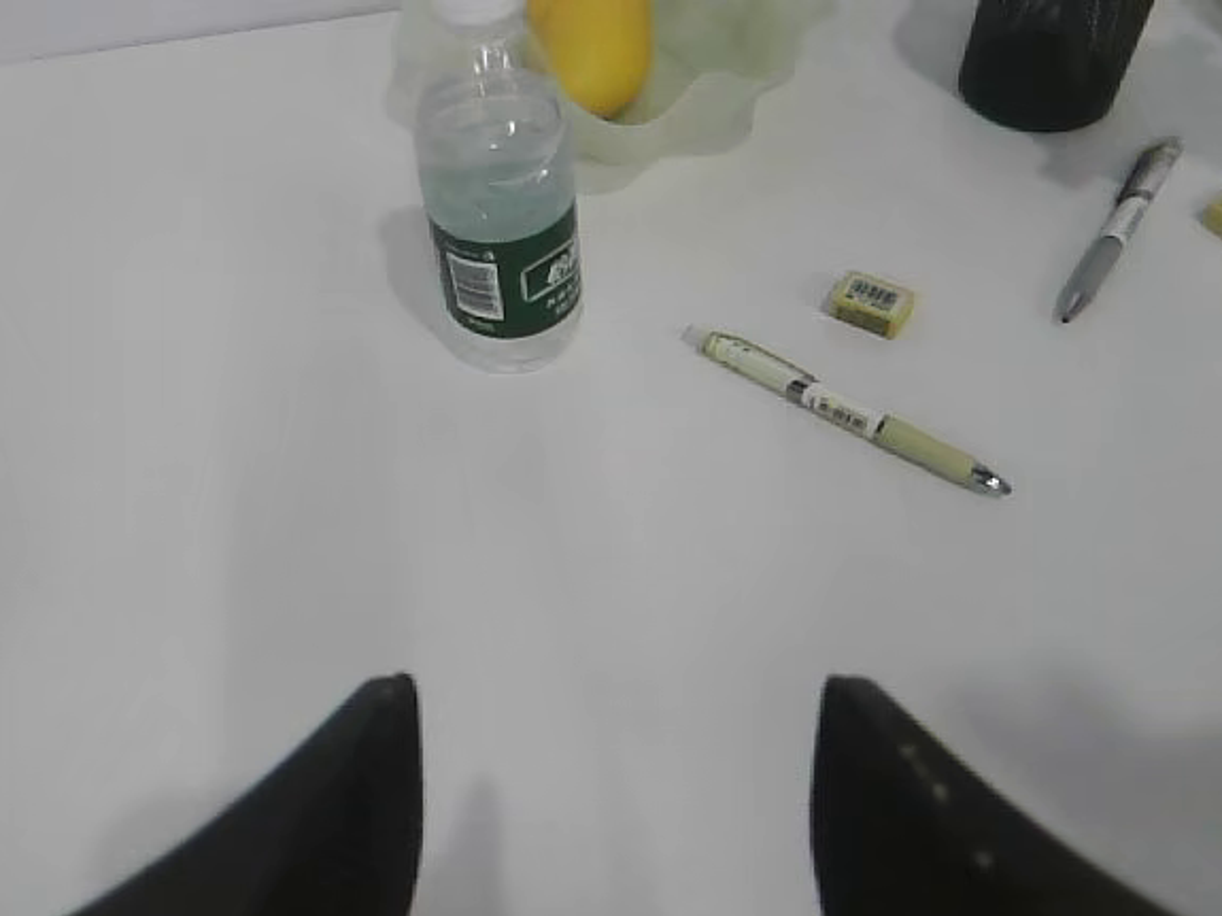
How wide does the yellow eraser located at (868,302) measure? 0.033 m
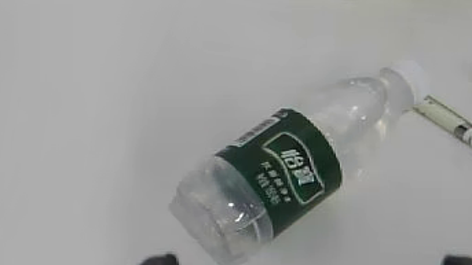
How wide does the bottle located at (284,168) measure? 0.056 m
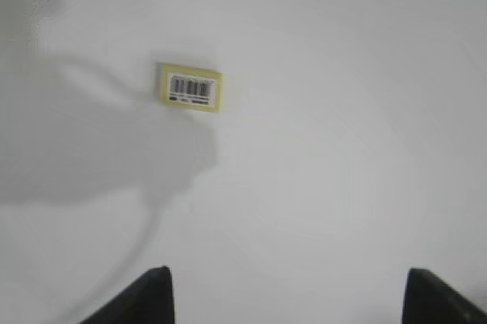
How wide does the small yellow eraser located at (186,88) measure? 0.021 m
